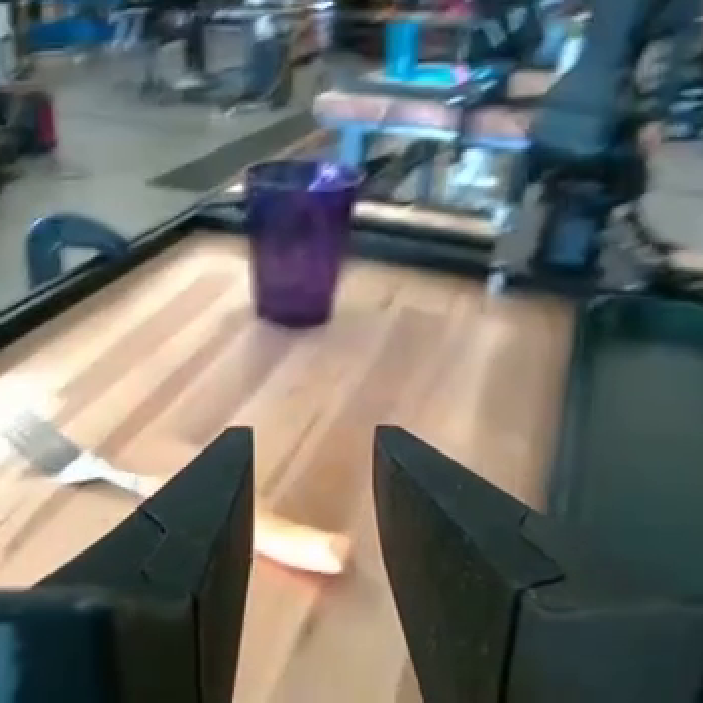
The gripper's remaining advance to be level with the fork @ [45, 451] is 9.1 inches.
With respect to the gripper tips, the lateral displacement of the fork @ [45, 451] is 5.2 inches left.
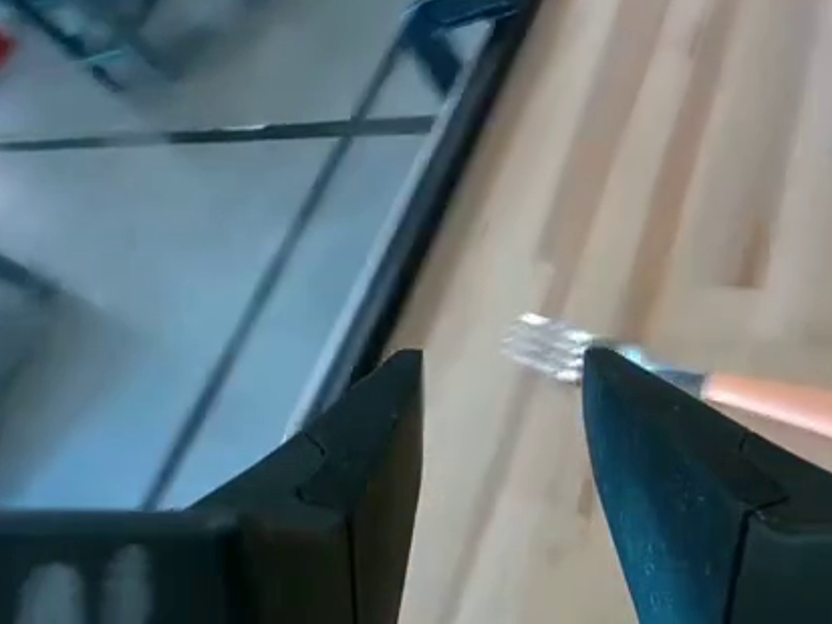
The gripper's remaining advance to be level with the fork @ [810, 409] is 4.3 inches.
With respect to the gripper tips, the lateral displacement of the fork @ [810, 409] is 4.8 inches right.
